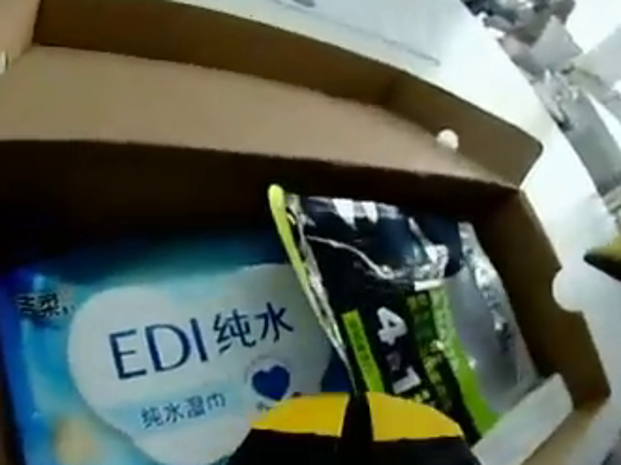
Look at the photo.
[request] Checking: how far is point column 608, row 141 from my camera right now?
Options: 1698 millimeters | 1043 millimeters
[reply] 1698 millimeters
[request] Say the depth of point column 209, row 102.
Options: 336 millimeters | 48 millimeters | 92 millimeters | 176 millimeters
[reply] 176 millimeters
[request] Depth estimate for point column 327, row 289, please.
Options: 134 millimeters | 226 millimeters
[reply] 134 millimeters
